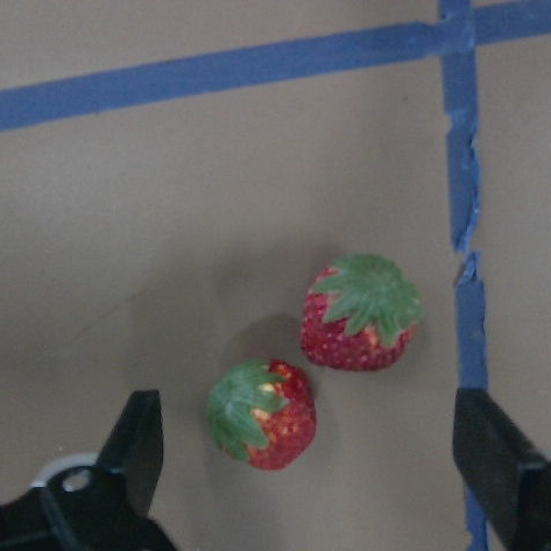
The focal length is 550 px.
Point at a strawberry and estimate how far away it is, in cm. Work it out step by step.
Position in the image: (262, 408)
Opposite edges: (262, 360), (262, 467)
Span in pixels = 467 - 360 = 107 px
Physical span ≈ 2.9 cm
Distance from the camera = focal length · physical span / span in pixels = 550 · 2.9 / 107 = 14.9 cm
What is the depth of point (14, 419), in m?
0.170
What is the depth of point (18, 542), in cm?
9.6
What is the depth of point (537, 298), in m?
0.174
